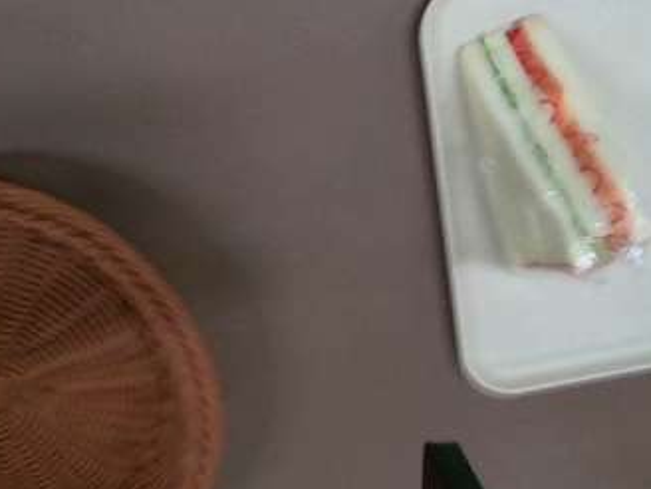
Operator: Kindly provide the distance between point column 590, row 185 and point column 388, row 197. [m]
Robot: 0.13 m
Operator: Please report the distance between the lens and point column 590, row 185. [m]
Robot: 0.39 m
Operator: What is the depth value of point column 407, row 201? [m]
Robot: 0.47 m
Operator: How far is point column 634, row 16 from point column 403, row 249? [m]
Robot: 0.19 m
